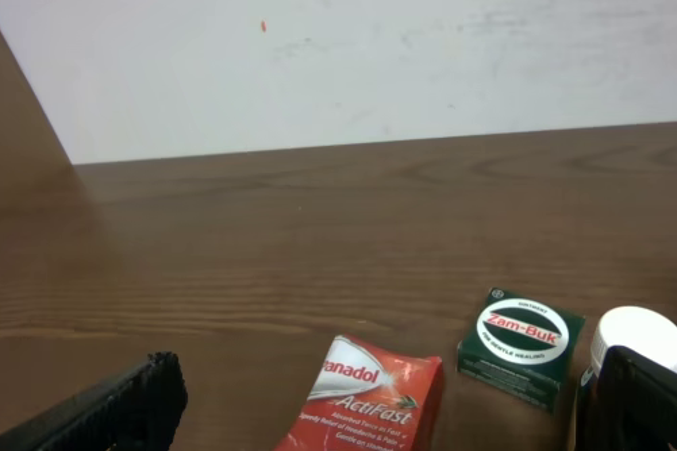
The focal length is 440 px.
For someone standing opposite the camera and facing it, is the white cap at (634,328) to their right or left of the red Panadol packet at (369,411)? left
Would pulling the white cap at (634,328) toward the red Panadol packet at (369,411) mean dragging it to the right in the image? no
If you stood in front of the camera, facing it, which way, right or left, would you turn your head to look straight at the green Zam-Buk box at (516,346)? left
If the picture were mirrored top-to-bottom, would the white cap at (634,328) then sit nearer the top edge than the red Panadol packet at (369,411)? no
